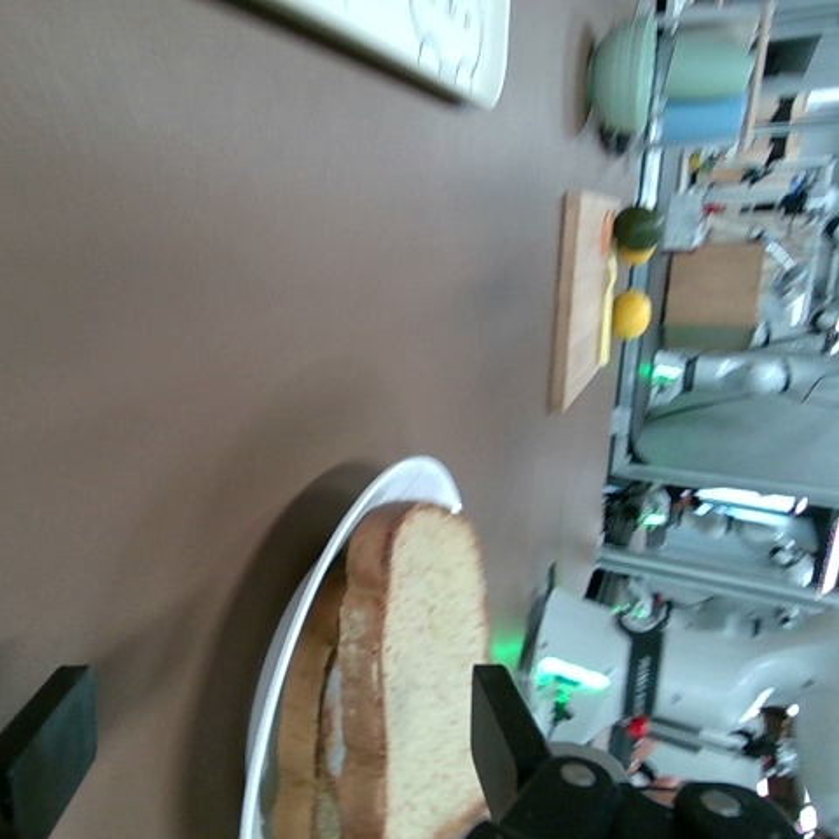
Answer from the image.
Lateral offset direction of the slice near (418, 682) relative to the TCP: left or right? Tell me briefly.
Answer:
Right.
Along the line the hand is pointing, how far ahead of the fingertips does the slice near (418, 682) lie? Tell me briefly.
Answer:
10 cm more.
